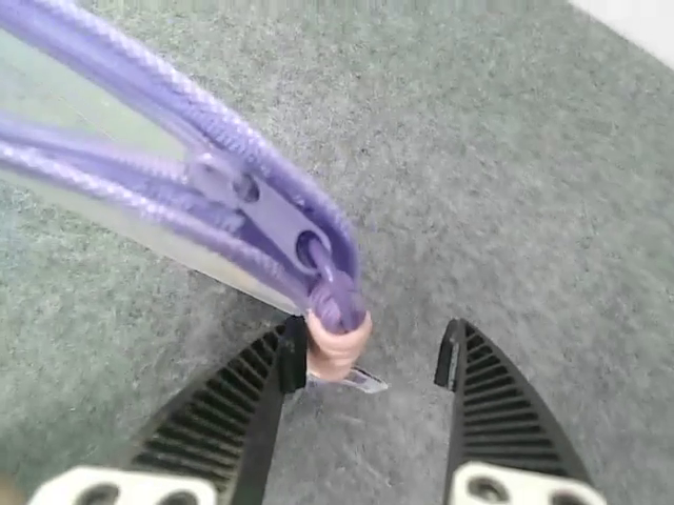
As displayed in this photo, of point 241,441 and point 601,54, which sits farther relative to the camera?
point 601,54

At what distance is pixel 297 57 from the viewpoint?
0.347 metres

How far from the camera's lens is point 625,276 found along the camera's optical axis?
30.6 cm

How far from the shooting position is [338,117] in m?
0.332

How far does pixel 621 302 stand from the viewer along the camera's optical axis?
300mm

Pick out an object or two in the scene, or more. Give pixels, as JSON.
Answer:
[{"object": "pink bead", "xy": [335, 352]}, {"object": "slider", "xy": [276, 223]}]

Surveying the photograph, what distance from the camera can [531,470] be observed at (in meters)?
0.077

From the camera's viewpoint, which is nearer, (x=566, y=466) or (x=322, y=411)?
(x=566, y=466)

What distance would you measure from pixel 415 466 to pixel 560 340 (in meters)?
0.116

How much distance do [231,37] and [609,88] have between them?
0.284 metres

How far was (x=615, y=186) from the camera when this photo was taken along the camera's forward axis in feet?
1.080

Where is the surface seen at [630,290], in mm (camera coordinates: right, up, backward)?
(180, -24, -303)

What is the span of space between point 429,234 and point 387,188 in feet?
0.136

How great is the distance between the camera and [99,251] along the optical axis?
286 mm

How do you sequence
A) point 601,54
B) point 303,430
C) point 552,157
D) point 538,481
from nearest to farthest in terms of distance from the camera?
point 538,481 < point 303,430 < point 552,157 < point 601,54

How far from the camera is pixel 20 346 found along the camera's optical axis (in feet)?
0.867

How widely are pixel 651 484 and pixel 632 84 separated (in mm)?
280

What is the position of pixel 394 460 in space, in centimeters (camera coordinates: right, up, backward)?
(2.6, -11.2, -25.9)
